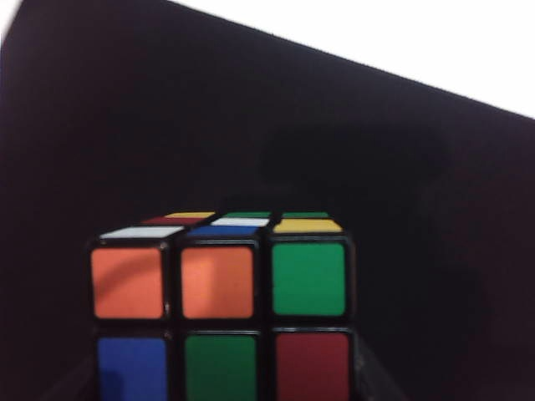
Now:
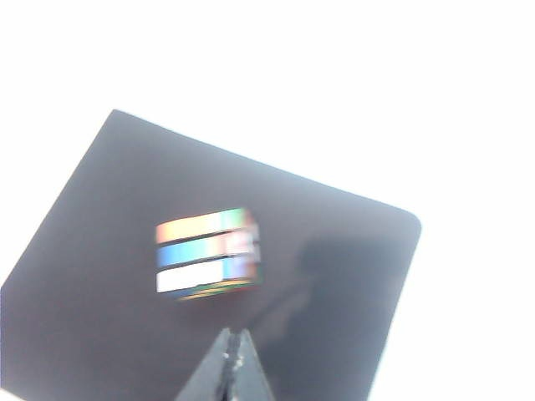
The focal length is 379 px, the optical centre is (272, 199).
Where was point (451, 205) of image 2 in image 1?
out of view
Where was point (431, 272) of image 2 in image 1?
out of view
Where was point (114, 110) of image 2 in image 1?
out of view
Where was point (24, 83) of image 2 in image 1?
out of view
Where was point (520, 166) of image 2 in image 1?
out of view
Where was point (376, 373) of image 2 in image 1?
out of view
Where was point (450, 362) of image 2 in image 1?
out of view
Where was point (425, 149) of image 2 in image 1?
out of view
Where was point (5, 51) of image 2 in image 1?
out of view
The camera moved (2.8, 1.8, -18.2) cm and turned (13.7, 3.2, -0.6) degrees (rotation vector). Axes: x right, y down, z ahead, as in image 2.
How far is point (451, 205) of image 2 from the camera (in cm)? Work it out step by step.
Same point in image 1: out of view, so can't triangulate
Depth by eye ≈ 34.9 cm
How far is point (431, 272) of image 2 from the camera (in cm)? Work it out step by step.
Same point in image 1: out of view, so can't triangulate
Depth by eye ≈ 33.4 cm
